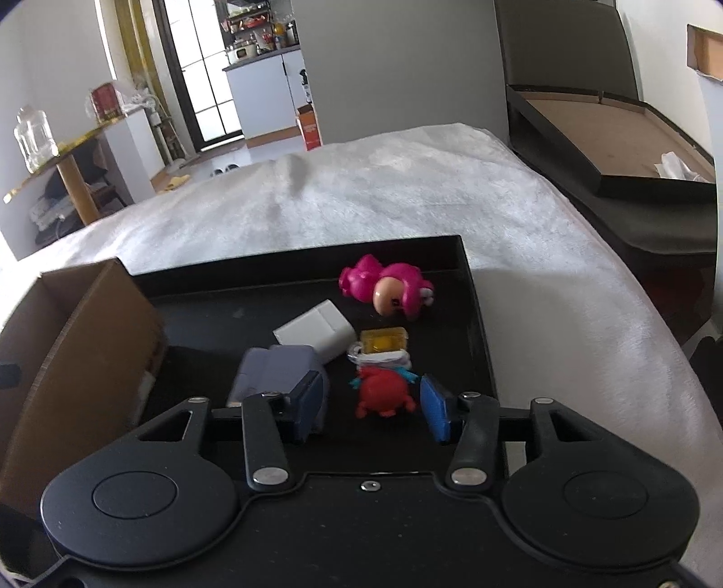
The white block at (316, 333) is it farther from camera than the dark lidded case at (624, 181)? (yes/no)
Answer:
No.
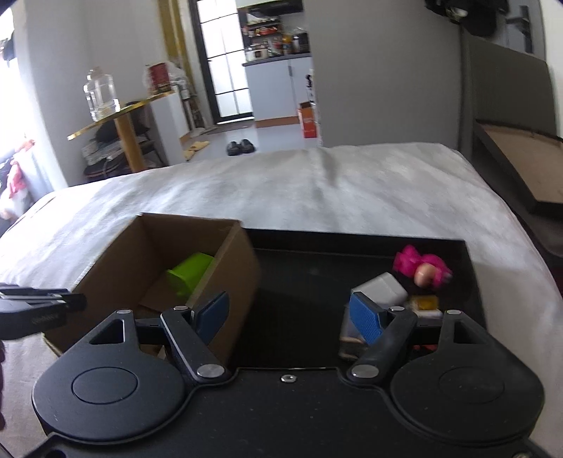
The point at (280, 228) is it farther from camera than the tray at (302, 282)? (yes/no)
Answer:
Yes.
